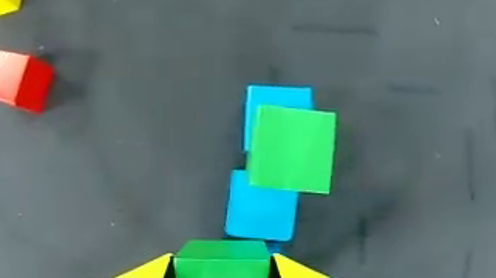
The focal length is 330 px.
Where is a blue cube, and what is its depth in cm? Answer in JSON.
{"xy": [260, 212], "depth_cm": 13.9}
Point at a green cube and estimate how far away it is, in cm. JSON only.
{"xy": [221, 275], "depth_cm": 9.1}
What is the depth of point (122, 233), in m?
0.17
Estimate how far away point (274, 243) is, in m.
0.16
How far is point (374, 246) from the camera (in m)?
0.17
